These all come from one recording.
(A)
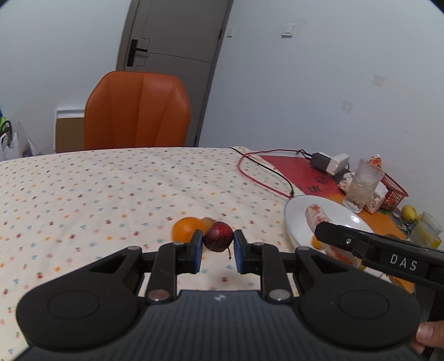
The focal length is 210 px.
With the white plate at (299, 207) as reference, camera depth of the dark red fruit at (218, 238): closer.
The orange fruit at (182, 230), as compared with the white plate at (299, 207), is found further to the left in the image.
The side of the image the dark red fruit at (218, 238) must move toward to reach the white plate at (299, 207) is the right.
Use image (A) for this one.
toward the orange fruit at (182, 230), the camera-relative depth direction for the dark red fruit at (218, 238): farther
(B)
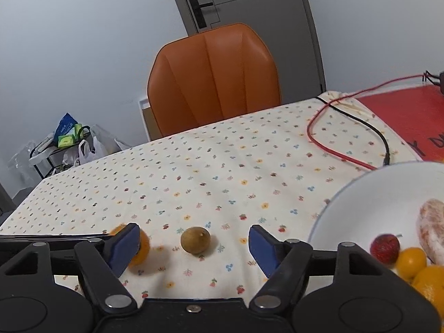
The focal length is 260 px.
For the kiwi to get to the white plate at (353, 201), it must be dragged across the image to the right.
